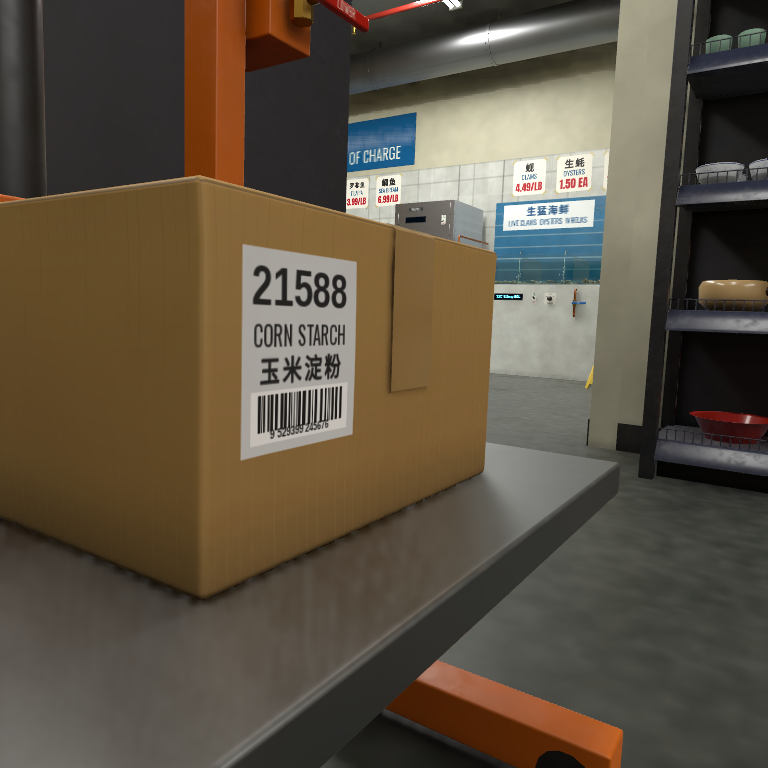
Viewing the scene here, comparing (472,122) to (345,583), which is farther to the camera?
(472,122)

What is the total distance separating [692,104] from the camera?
6.547ft

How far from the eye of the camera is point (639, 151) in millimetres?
2138

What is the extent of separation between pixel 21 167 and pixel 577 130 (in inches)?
215.36

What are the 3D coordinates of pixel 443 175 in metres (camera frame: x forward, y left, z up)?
(6.016, -0.576, 2.017)

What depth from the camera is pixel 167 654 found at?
22.8 cm

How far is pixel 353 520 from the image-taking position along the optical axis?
35.8 cm

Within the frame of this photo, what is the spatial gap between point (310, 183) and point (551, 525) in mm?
1671

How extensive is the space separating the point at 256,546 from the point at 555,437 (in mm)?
2289

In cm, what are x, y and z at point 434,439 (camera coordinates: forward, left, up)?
(43.4, -3.5, -3.9)

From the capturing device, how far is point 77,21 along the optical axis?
1258 mm

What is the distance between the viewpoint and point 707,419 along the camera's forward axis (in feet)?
6.021

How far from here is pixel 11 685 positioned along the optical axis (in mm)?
207

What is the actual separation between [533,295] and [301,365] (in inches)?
191.96

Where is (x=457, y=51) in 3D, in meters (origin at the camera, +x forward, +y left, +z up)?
(5.254, -0.621, 2.809)

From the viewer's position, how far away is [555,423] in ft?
9.159

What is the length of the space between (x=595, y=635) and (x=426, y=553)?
704 millimetres

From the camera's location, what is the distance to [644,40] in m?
2.104

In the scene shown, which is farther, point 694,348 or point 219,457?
point 694,348

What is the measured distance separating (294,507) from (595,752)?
0.439 m

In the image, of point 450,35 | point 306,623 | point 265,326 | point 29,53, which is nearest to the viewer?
point 306,623

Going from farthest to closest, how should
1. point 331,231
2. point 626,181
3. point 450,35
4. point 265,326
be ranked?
point 450,35 → point 626,181 → point 331,231 → point 265,326
